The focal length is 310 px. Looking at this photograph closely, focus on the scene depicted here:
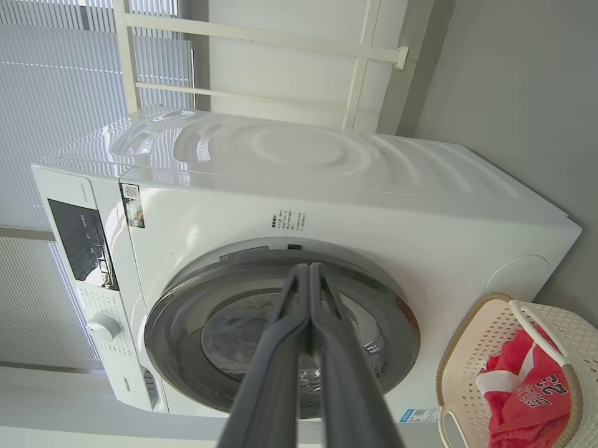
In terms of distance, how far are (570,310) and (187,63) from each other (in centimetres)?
122.5

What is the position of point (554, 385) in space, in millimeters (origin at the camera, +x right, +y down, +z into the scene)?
(330, 209, 386)

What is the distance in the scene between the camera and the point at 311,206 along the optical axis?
0.41 m

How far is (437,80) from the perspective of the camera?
3.179 feet

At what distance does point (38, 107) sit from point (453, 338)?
156.0 centimetres

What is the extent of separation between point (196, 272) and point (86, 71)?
1.11 meters

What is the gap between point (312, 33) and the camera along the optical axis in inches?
41.08

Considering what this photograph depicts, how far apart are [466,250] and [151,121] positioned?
620 mm

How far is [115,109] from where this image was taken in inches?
45.77

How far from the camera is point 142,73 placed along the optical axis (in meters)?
1.07

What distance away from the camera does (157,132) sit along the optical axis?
1.821ft

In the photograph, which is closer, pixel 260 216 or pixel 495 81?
pixel 260 216

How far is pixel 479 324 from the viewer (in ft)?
1.73

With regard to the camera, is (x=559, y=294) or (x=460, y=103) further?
(x=460, y=103)

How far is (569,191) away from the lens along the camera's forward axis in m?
0.49

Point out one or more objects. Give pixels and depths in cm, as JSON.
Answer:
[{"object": "white rail", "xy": [276, 43], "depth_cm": 99.2}, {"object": "machine", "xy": [337, 206], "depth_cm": 41.1}]

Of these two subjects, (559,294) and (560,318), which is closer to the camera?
(560,318)

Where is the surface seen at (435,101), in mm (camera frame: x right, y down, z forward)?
(433, -394, 974)
